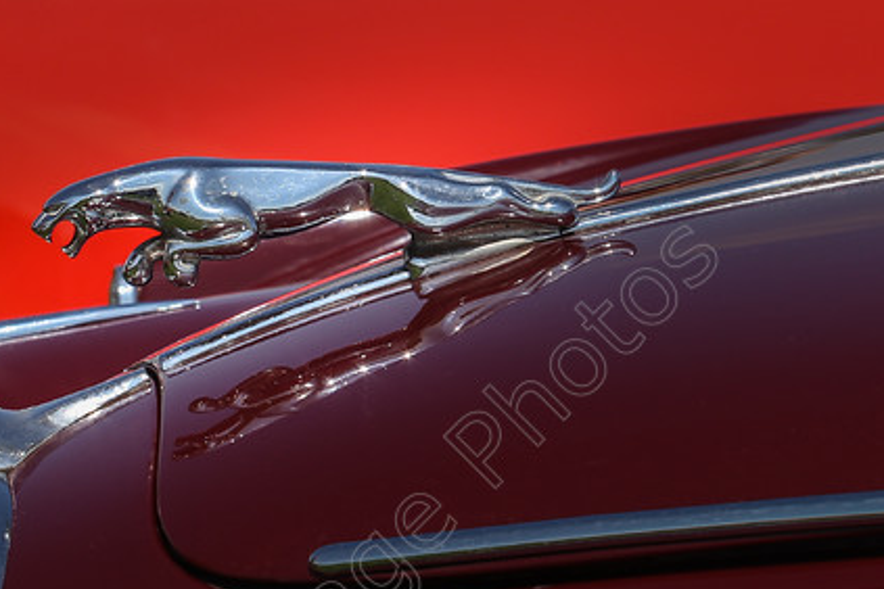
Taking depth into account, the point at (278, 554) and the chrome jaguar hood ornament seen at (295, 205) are 143 mm apart.
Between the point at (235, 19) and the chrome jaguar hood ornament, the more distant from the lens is the point at (235, 19).
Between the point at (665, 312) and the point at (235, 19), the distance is 331 mm.
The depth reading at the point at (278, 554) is 828 mm.
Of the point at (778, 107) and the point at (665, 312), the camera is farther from the point at (778, 107).
